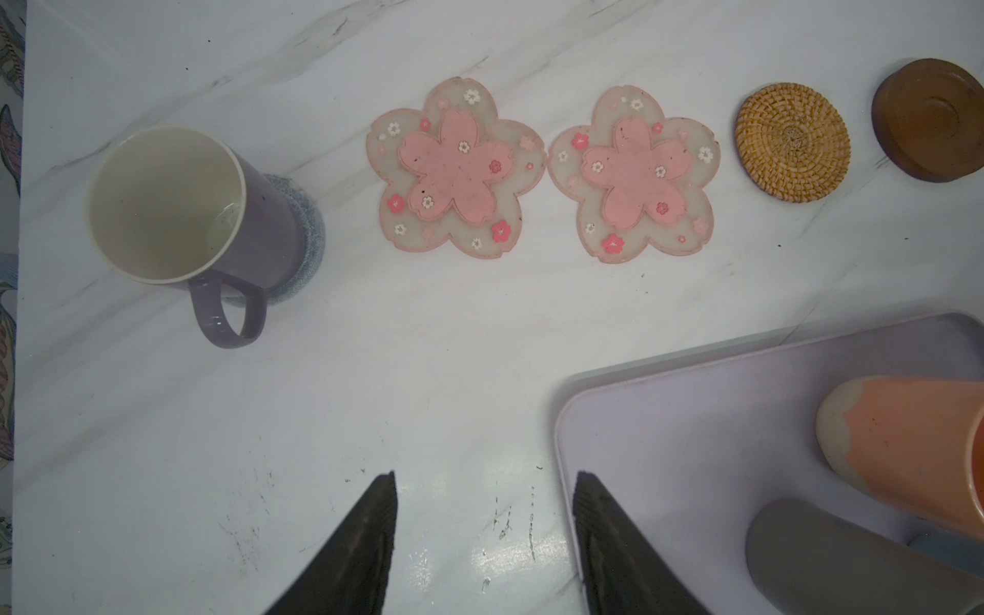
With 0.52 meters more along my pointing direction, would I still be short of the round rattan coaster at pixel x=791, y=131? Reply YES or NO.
NO.
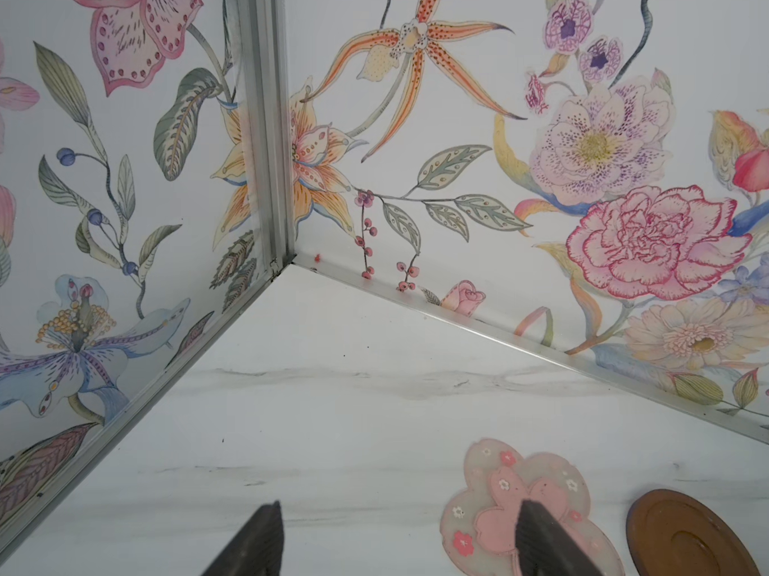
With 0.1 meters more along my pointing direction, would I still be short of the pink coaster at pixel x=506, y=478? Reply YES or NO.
YES.
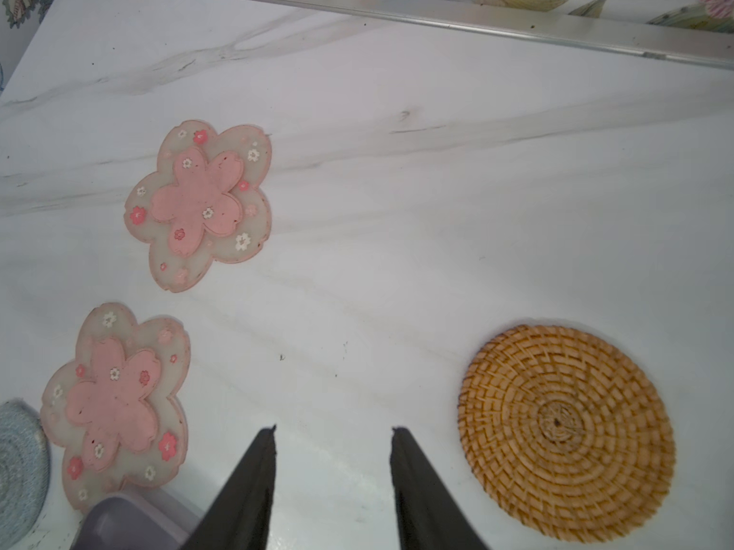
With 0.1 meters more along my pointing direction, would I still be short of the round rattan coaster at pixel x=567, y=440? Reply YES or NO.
NO.
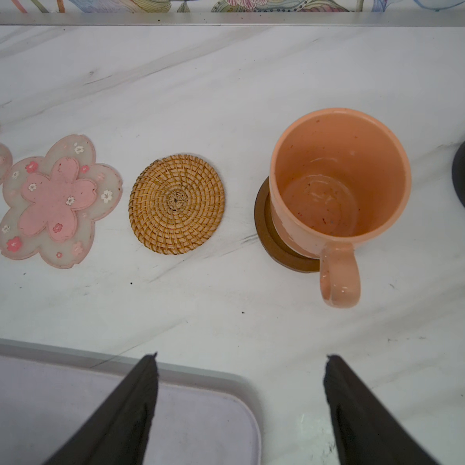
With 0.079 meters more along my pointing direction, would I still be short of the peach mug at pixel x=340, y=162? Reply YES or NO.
YES.
